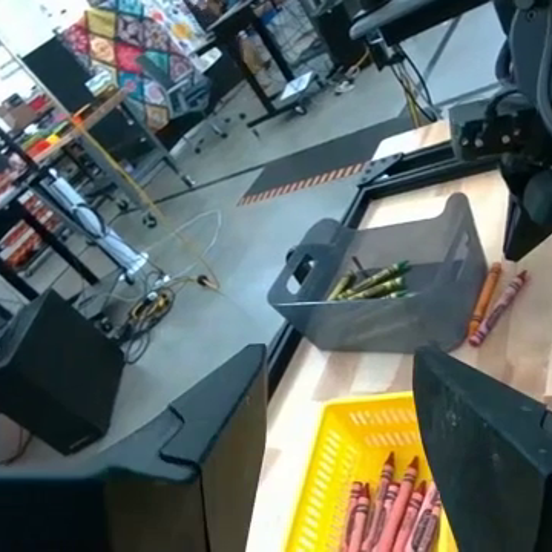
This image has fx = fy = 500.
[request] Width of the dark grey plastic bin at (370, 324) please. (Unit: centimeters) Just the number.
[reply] 21.3
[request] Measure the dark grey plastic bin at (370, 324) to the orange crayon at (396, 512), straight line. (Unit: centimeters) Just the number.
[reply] 16.5
